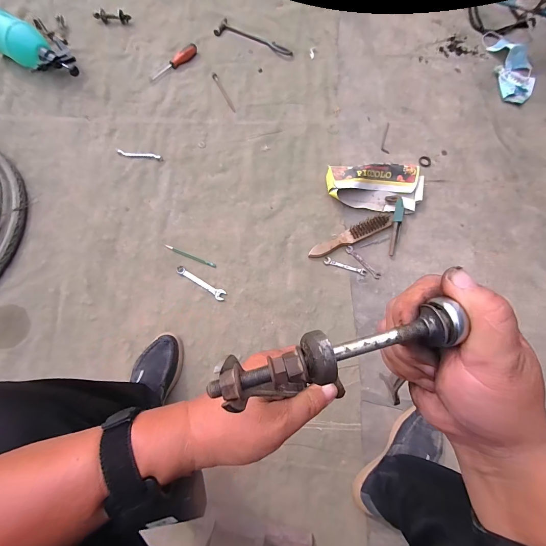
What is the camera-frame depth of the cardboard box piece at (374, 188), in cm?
85.2
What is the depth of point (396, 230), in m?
0.815
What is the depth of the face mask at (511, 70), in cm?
99.0
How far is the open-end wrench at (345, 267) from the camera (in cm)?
80.7
